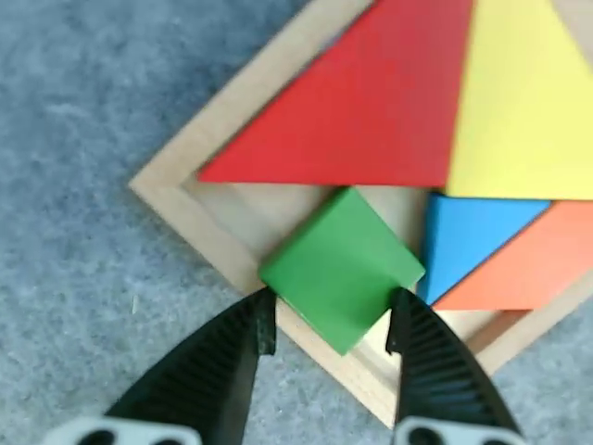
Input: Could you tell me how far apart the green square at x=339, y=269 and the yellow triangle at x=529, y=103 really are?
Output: 6.7 centimeters
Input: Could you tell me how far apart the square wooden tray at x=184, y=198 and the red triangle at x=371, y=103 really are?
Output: 5.5 centimeters
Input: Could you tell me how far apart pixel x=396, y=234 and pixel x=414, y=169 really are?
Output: 2.2 centimeters
